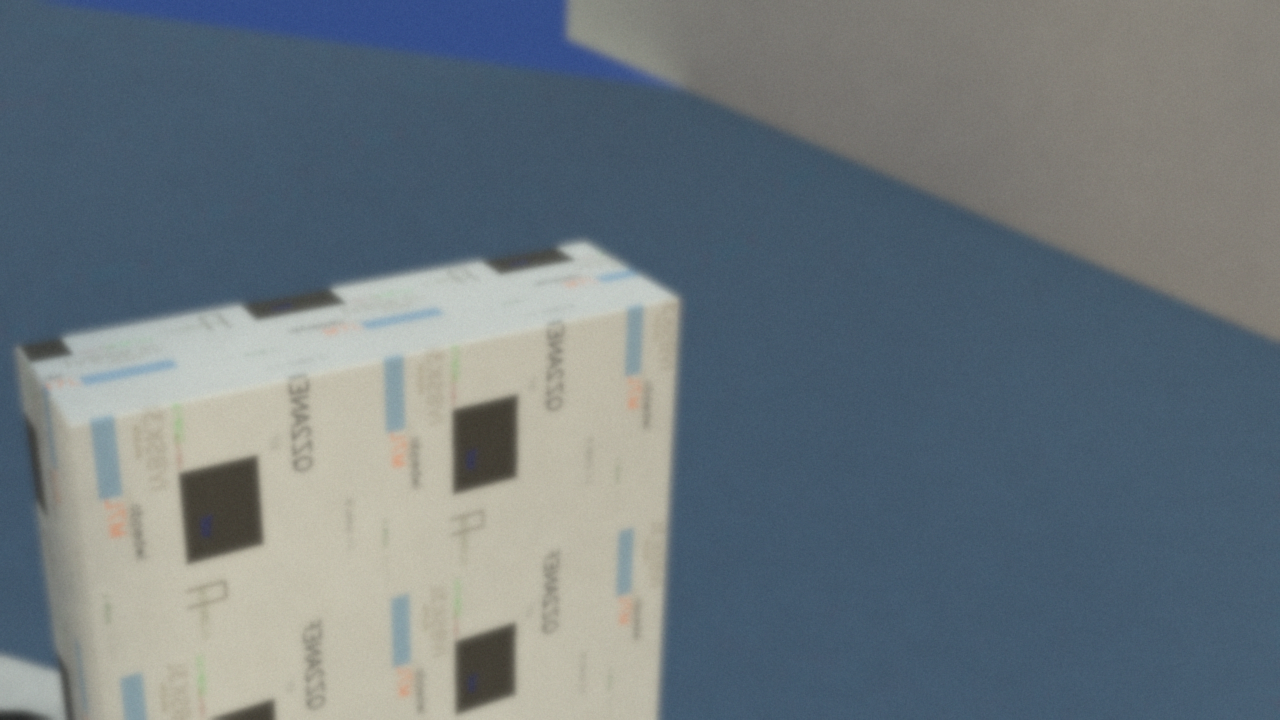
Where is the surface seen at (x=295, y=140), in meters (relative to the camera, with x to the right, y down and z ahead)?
(-0.943, -0.601, 4.315)

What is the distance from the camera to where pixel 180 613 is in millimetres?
449

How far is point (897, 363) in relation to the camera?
311.0 cm

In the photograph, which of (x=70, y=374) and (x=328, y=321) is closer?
(x=70, y=374)

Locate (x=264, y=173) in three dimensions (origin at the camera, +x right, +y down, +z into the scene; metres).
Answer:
(-0.962, -0.478, 4.042)

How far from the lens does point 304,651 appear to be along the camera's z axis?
0.48m

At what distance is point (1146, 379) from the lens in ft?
10.13

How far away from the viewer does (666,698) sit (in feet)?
6.85

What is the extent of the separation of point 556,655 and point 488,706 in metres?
0.03

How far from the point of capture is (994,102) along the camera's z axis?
12.647 feet

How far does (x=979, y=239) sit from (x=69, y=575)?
3504 millimetres

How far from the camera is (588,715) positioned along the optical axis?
0.56 metres

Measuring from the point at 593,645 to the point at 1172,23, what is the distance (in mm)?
3155

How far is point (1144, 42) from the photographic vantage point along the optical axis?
3.44 metres

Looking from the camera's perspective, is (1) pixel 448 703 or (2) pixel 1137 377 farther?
(2) pixel 1137 377

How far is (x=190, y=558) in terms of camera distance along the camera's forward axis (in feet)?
1.46

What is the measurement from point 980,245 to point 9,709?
3.26 metres

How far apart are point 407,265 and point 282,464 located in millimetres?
3078

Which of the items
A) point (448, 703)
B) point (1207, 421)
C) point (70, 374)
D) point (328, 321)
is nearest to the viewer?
point (70, 374)

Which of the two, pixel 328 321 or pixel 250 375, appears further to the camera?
pixel 328 321

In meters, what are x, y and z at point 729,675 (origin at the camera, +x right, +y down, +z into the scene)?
(0.122, 0.428, 2.141)

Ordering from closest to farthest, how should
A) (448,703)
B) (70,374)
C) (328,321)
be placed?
(70,374), (328,321), (448,703)
